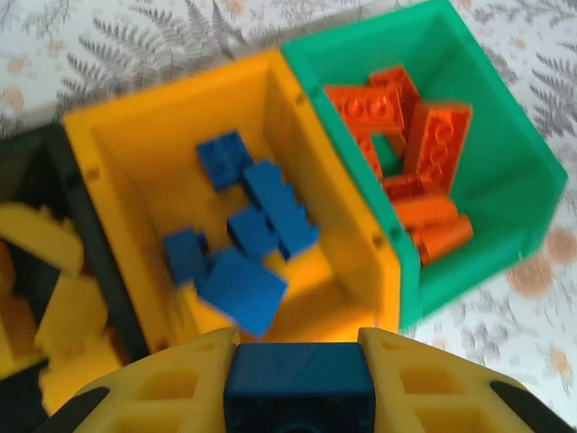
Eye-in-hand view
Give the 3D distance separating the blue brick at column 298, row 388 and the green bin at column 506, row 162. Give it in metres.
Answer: Around 0.222 m, point to point.
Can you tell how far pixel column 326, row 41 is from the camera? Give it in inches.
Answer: 8.0 in from the camera.
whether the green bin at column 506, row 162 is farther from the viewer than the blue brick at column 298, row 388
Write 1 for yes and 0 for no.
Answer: 1
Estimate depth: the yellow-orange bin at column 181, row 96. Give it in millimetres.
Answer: About 184 mm.
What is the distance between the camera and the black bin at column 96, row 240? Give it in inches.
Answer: Around 6.3 in.
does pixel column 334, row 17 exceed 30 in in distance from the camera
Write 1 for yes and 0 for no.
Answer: 0
